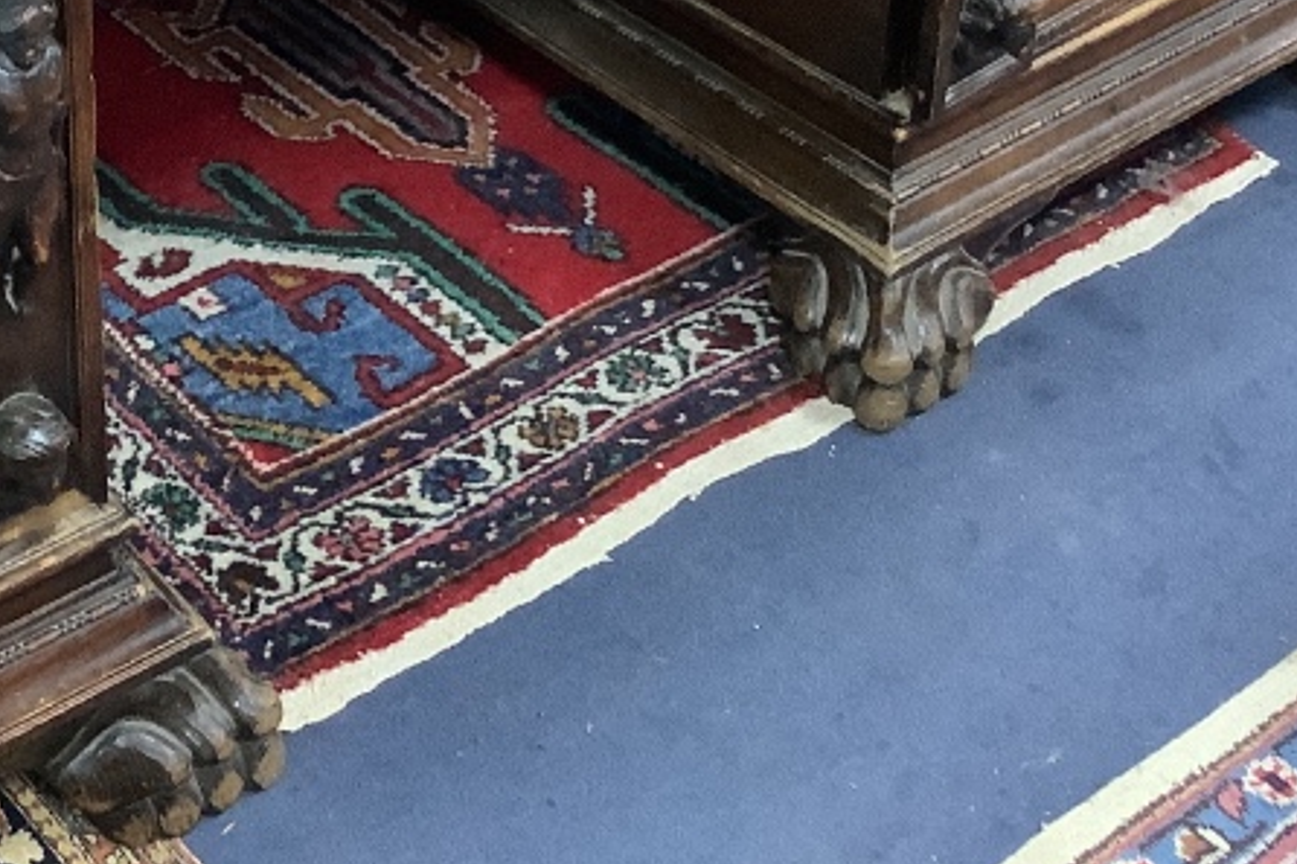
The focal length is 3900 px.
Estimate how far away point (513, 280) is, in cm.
294.4
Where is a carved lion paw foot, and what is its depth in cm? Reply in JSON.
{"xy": [173, 752], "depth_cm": 243.5}
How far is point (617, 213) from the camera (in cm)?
301.4
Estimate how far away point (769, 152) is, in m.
2.847
